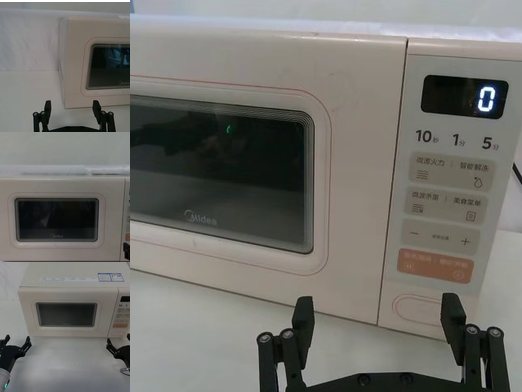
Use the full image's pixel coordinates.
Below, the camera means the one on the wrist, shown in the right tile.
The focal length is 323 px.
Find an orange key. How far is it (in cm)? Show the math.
Position in the image: (435, 267)
Endpoints: (398, 259), (471, 272)
Apparent size = √((471 − 398)² + (272 − 259)²) = 74 px
Physical size ≈ 5.9 cm
Distance = focal length × physical size ÷ apparent size = 323 × 5.9 ÷ 74 = 25.8 cm
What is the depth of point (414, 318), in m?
0.28
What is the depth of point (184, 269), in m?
0.33
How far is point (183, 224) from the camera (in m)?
0.31
